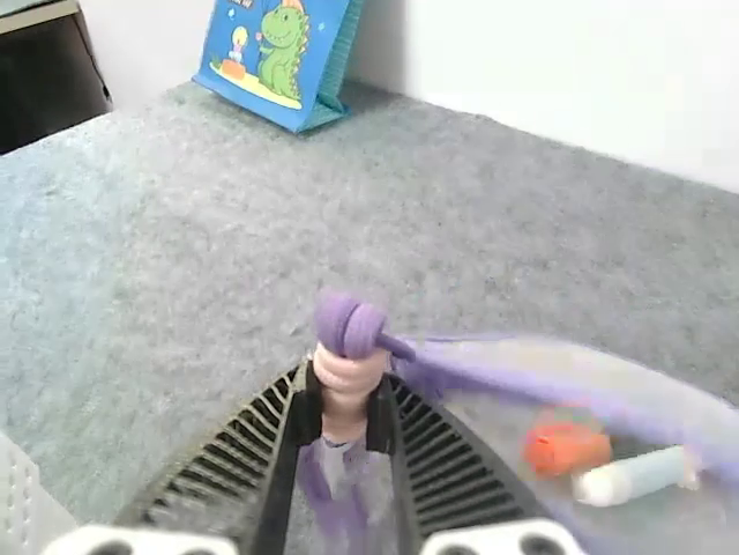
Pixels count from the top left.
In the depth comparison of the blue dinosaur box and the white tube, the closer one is the white tube.
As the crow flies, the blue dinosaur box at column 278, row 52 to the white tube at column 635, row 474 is twenty inches.
